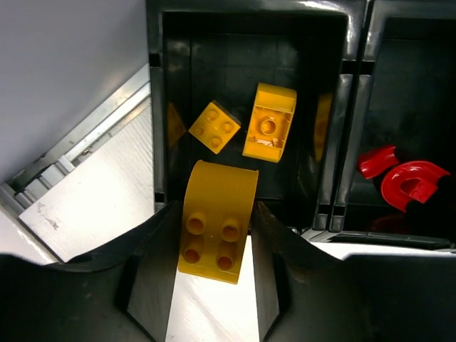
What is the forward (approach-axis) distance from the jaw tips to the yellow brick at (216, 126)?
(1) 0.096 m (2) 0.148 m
1
